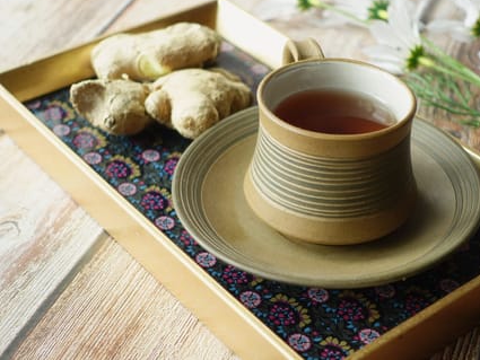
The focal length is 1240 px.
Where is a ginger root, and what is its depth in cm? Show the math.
Position in the image: (155, 52)
Endpoints: (92, 63), (220, 40)
Size in the image = sqrt((220 - 92)^2 + (63 - 40)^2) = 130 px
Actual size ≈ 8.0 cm
Depth = focal length * actual size / size in the image = 1240 * 8.0 / 130 = 76.3 cm
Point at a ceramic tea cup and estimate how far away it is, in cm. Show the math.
Position in the image: (332, 149)
Endpoints: (312, 41), (341, 244)
Size in the image = sqrt((341 - 312)^2 + (244 - 41)^2) = 205 px
Actual size ≈ 9.9 cm
Depth = focal length * actual size / size in the image = 1240 * 9.9 / 205 = 59.9 cm
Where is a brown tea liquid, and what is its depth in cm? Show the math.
Position in the image: (334, 112)
Endpoints: (276, 107), (394, 119)
Size in the image = sqrt((394 - 276)^2 + (119 - 107)^2) = 119 px
Actual size ≈ 6.0 cm
Depth = focal length * actual size / size in the image = 1240 * 6.0 / 119 = 62.5 cm
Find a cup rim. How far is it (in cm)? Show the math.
Position in the image: (326, 134)
Endpoints: (256, 95), (416, 108)
Size in the image = sqrt((416 - 256)^2 + (108 - 95)^2) = 161 px
Actual size ≈ 7.5 cm
Depth = focal length * actual size / size in the image = 1240 * 7.5 / 161 = 57.8 cm
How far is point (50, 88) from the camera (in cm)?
75.7
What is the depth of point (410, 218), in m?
0.623
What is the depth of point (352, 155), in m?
0.576
